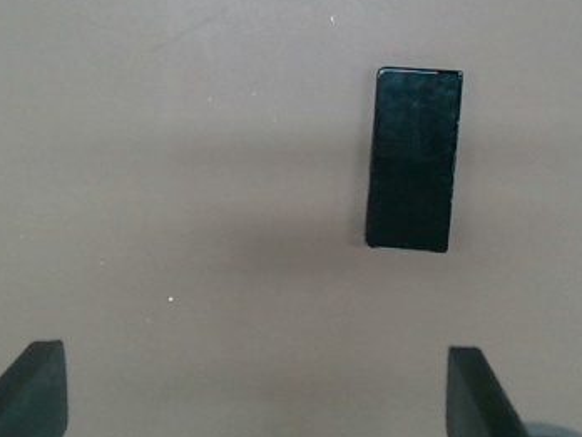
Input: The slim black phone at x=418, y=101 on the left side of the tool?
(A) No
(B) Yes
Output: A
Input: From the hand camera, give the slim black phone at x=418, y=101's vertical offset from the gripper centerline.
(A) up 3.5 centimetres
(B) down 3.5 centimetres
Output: A
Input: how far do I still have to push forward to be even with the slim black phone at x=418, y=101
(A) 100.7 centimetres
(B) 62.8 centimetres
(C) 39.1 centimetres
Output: C
